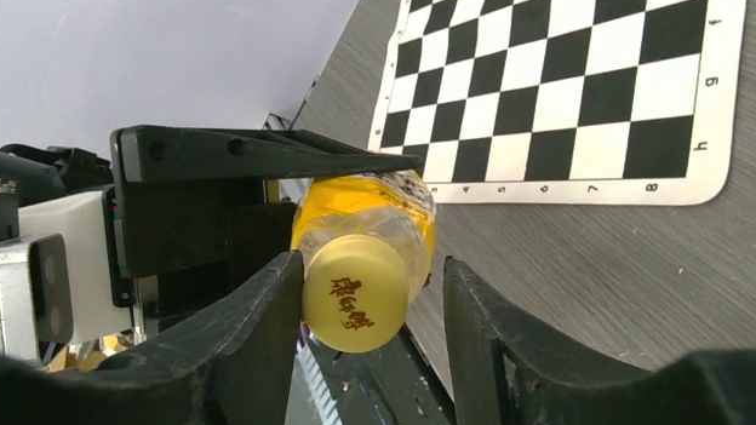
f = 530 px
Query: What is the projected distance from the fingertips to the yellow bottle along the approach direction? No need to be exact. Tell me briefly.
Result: Something like 3 cm.
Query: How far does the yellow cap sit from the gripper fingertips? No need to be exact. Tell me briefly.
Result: Roughly 1 cm.
